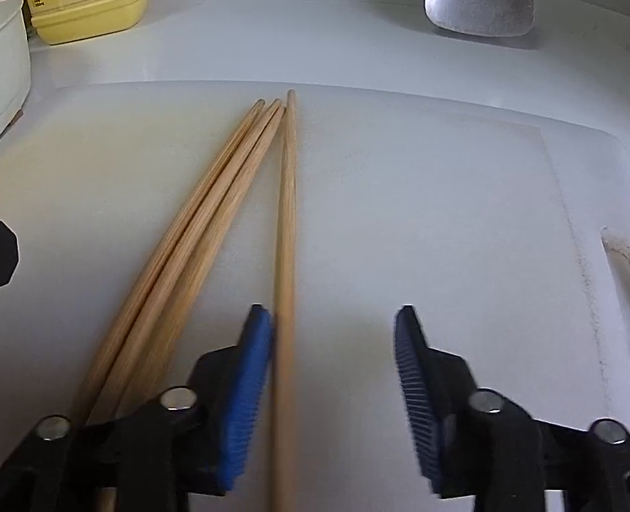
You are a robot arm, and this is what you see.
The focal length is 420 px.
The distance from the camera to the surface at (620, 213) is 6 inches.
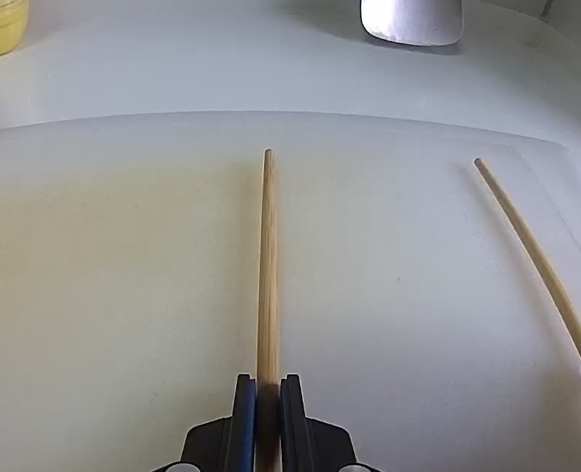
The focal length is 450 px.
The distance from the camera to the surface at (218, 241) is 7 inches.
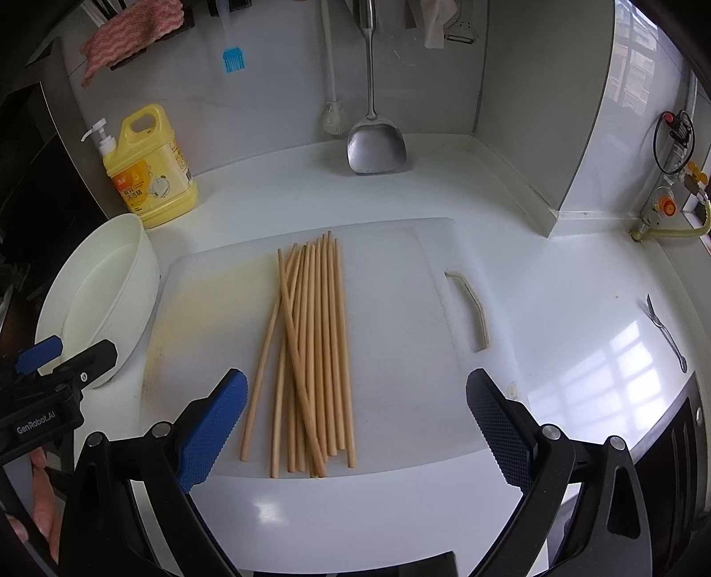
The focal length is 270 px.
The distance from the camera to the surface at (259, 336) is 10 inches.
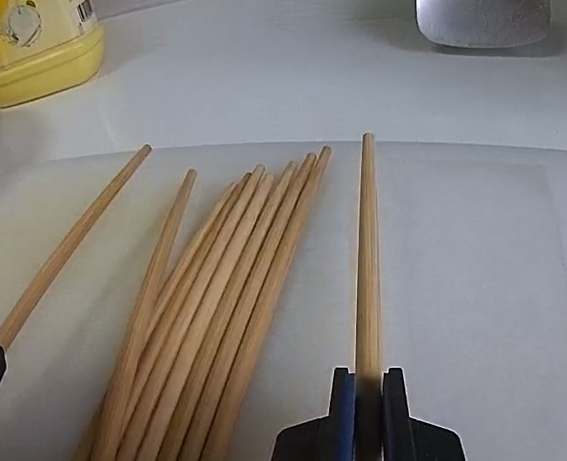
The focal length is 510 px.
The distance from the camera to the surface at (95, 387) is 7 inches.
